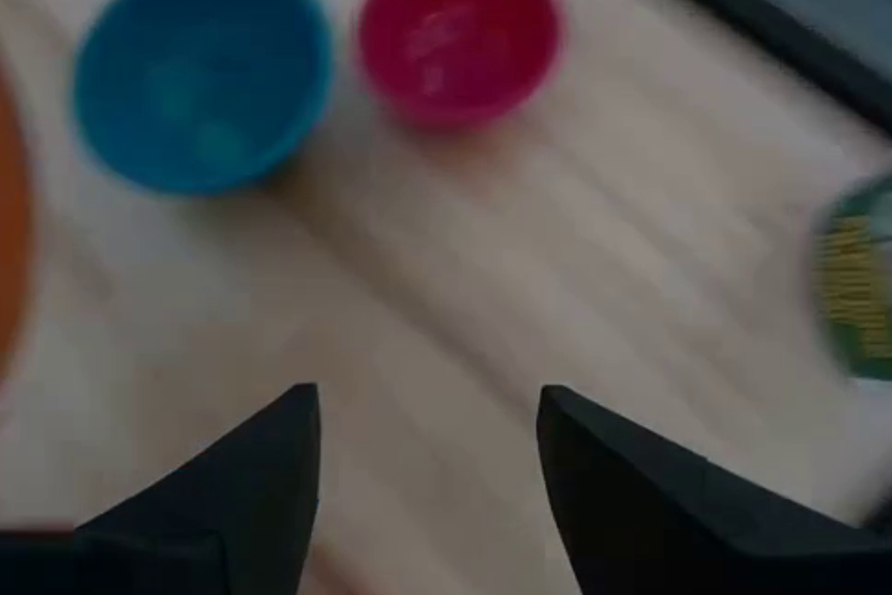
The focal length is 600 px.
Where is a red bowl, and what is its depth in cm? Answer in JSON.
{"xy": [461, 35], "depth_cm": 36.6}
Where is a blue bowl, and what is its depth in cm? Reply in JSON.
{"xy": [203, 72], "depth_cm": 38.8}
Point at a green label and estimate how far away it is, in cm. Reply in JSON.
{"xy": [887, 247], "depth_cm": 25.7}
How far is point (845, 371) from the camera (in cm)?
30.7
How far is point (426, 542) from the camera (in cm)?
31.4
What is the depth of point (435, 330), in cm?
34.2
